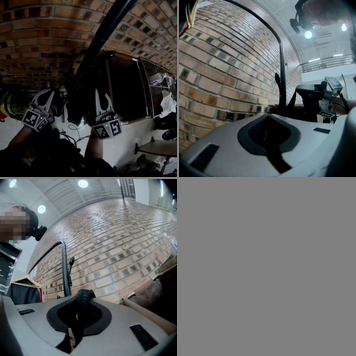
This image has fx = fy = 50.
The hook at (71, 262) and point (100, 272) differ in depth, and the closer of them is the hook at (71, 262).
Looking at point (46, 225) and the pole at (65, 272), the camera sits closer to the pole at (65, 272).
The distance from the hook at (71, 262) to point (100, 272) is 25.4 cm.
